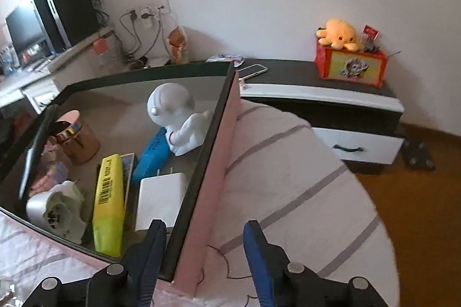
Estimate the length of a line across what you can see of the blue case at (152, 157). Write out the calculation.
Real size ~ 2.6 cm
Edges: (142, 151), (165, 165)
Size in the image = sqrt((165 - 142)**2 + (165 - 151)**2) = 27 px
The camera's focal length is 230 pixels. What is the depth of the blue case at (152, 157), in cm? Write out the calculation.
Distance = focal length * real size / size in the image = 230 * 2.6 / 27 = 22.1 cm
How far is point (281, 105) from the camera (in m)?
0.845
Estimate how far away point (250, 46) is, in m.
1.011
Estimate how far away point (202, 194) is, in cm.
14.4
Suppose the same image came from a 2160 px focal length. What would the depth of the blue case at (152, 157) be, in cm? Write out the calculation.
Distance = focal length * real size / size in the image = 2160 * 2.6 / 27 = 208.0 cm
